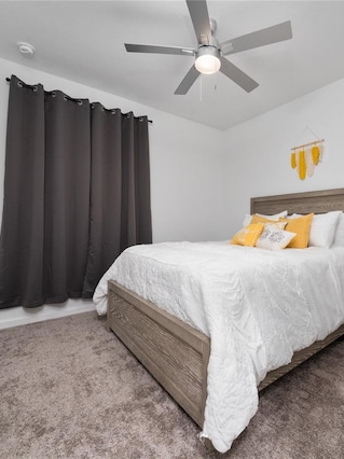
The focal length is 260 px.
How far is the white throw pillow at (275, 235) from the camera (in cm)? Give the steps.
Endpoints: (261, 233), (287, 245)
True size ~ 25.9 cm
Apparent size = sqrt((287 - 261)**2 + (245 - 233)**2) = 29 px
Depth = focal length * true size / apparent size = 260 * 25.9 / 29 = 232.2 cm
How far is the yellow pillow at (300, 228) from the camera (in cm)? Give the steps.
Endpoints: (300, 215), (300, 248)
True size ~ 31.0 cm
Apparent size = 248 - 215 = 33 px
Depth = focal length * true size / apparent size = 260 * 31.0 / 33 = 244.2 cm
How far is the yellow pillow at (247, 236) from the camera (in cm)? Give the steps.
Endpoints: (231, 242), (263, 224)
True size ~ 36.7 cm
Apparent size = sqrt((263 - 231)**2 + (242 - 224)**2) = 37 px
Depth = focal length * true size / apparent size = 260 * 36.7 / 37 = 257.9 cm
